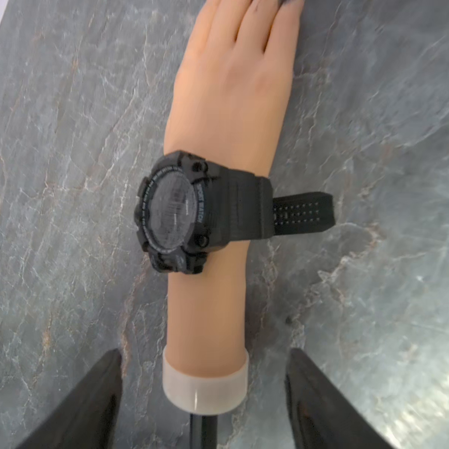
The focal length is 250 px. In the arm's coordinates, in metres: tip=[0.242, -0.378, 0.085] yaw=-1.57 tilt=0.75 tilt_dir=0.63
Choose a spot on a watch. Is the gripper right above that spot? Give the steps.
Watch: pixel (178, 211)
Spot straight below the gripper: (230, 337)
Gap right in the image ≈ -0.016 m
Gap up in the image ≈ 0.057 m
Image right, in the arm's axes = (cos(yaw), sin(yaw)) = (cos(-1.57), sin(-1.57)) = (0.001, -1.000)
Image up, in the arm's axes = (-sin(yaw), cos(yaw)) = (1.000, 0.001)
Move = gap right × image right + gap up × image up = -0.016 × (0.001, -1.000) + 0.057 × (1.000, 0.001) = (0.057, 0.016) m
Goal = tip + move = (0.242, -0.378) + (0.057, 0.016) = (0.299, -0.362) m
Distance to move = √(0.057² + 0.016²) = 0.059 m
Lined up (within 0.02 m)? 0.059 ≥ 0.02, so no
